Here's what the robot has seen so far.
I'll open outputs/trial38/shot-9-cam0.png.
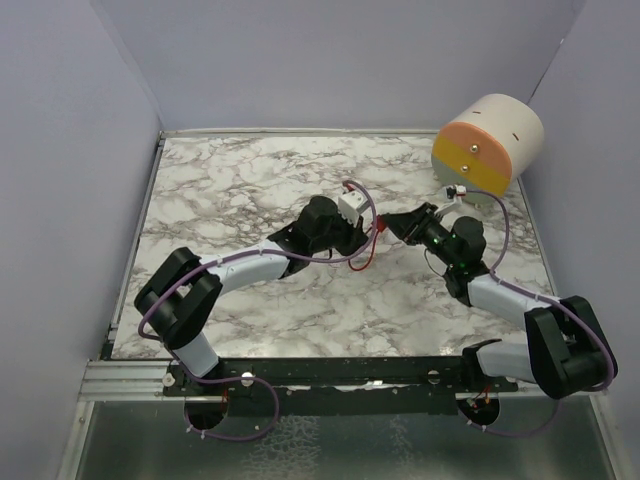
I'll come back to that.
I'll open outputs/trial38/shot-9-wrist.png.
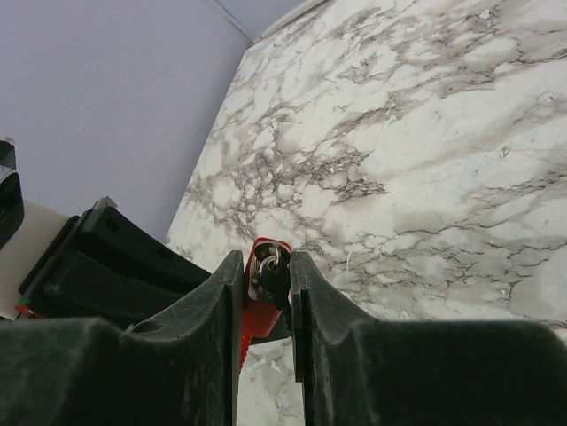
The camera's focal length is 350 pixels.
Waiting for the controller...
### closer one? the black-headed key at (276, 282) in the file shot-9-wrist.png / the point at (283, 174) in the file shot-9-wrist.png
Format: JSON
{"estimate": "black-headed key at (276, 282) in the file shot-9-wrist.png"}

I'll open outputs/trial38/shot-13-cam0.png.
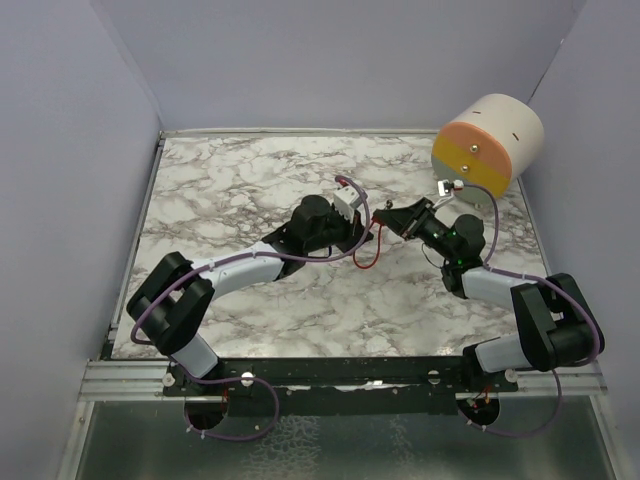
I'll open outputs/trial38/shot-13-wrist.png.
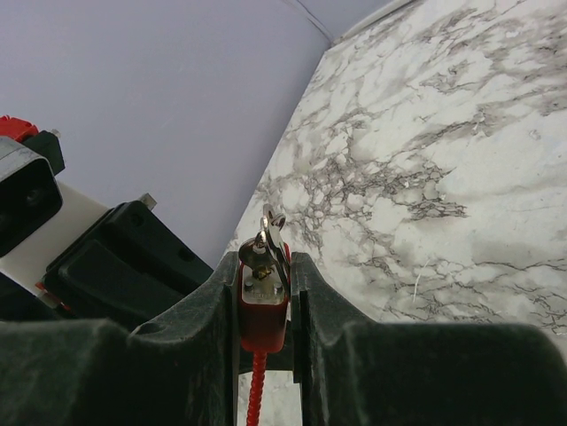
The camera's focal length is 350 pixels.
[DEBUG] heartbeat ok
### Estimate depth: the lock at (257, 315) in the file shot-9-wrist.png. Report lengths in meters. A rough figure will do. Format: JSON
{"estimate_m": 0.15}

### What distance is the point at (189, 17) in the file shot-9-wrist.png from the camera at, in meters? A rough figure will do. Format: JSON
{"estimate_m": 0.76}

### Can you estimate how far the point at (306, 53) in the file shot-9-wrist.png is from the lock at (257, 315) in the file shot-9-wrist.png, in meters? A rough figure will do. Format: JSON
{"estimate_m": 0.52}

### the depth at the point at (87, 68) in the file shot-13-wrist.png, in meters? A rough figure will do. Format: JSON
{"estimate_m": 0.66}

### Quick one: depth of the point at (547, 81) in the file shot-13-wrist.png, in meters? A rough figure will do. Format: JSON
{"estimate_m": 0.29}

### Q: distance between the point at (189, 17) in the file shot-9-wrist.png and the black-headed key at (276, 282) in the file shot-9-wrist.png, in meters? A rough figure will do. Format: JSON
{"estimate_m": 0.79}

